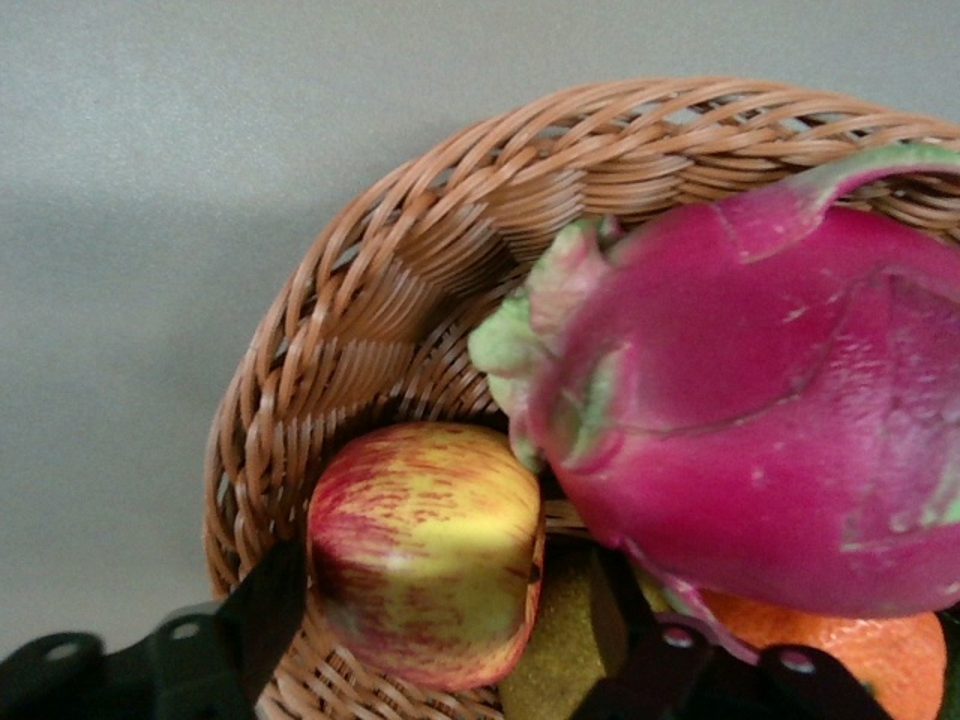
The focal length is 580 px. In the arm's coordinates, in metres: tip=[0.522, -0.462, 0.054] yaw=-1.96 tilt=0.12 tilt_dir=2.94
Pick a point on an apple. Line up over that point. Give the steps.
Apple: pixel (425, 524)
Going straight down, the gripper lands at: (448, 586)
Gap right in the image ≈ -0.002 m
Gap up in the image ≈ 0.035 m
Image right, in the arm's axes = (cos(yaw), sin(yaw)) = (cos(-1.96), sin(-1.96)) = (-0.379, -0.925)
Image up, in the arm's axes = (-sin(yaw), cos(yaw)) = (0.925, -0.379)
Move = gap right × image right + gap up × image up = -0.002 × (-0.379, -0.925) + 0.035 × (0.925, -0.379) = (0.033, -0.011) m
Target = tip + move = (0.522, -0.462) + (0.033, -0.011) = (0.555, -0.473) m
Distance to move = √(0.033² + (-0.011)²) = 0.035 m
Lined up before the move (within 0.02 m)? 0.035 ≥ 0.02, so no
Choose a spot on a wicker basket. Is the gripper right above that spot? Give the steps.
Wicker basket: pixel (357, 348)
Going straight down, the gripper lands at: (448, 586)
Gap right in the image ≈ -0.021 m
Gap up in the image ≈ 0.068 m
Image right, in the arm's axes = (cos(yaw), sin(yaw)) = (cos(-1.96), sin(-1.96)) = (-0.379, -0.925)
Image up, in the arm's axes = (-sin(yaw), cos(yaw)) = (0.925, -0.379)
Move = gap right × image right + gap up × image up = -0.021 × (-0.379, -0.925) + 0.068 × (0.925, -0.379) = (0.071, -0.006) m
Target = tip + move = (0.522, -0.462) + (0.071, -0.006) = (0.593, -0.468) m
Distance to move = √(0.071² + (-0.006)²) = 0.071 m
Lined up (within 0.02 m)? 0.071 ≥ 0.02, so no
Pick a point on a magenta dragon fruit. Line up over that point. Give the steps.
Magenta dragon fruit: pixel (728, 374)
Going straight down, the gripper lands at: (448, 586)
Gap right in the image ≈ 0.055 m
Gap up in the image ≈ 0.070 m
Image right, in the arm's axes = (cos(yaw), sin(yaw)) = (cos(-1.96), sin(-1.96)) = (-0.379, -0.925)
Image up, in the arm's axes = (-sin(yaw), cos(yaw)) = (0.925, -0.379)
Move = gap right × image right + gap up × image up = 0.055 × (-0.379, -0.925) + 0.070 × (0.925, -0.379) = (0.044, -0.077) m
Target = tip + move = (0.522, -0.462) + (0.044, -0.077) = (0.566, -0.539) m
Distance to move = √(0.044² + (-0.077)²) = 0.089 m
Lined up before the move (within 0.02 m)? 0.089 ≥ 0.02, so no
